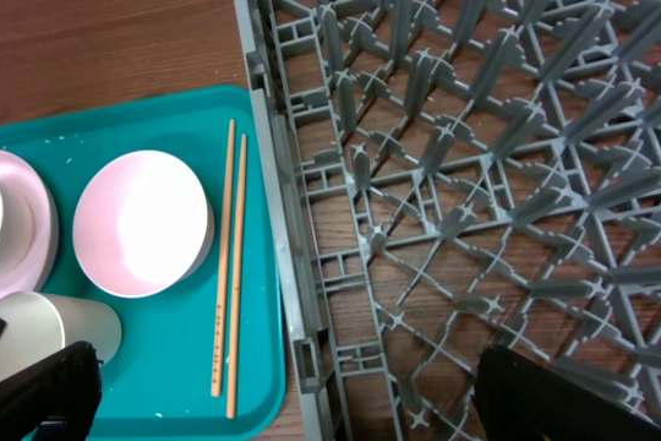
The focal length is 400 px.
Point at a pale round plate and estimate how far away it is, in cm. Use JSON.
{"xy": [14, 173], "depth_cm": 38.5}
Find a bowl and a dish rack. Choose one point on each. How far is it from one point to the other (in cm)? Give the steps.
Bowl: pixel (145, 214), depth ≈ 35.9 cm
Dish rack: pixel (468, 120), depth ≈ 32.9 cm
Offset across the image ≈ 29.0 cm
Depth offset = 35.9 - 32.9 = 3.0 cm
Total distance = sqrt(offset across the image^2 + depth offset^2) = sqrt(29.0^2 + 3.0^2) = 29.2 cm
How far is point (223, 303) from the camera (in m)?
0.337
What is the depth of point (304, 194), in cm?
33.0
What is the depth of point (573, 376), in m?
0.253
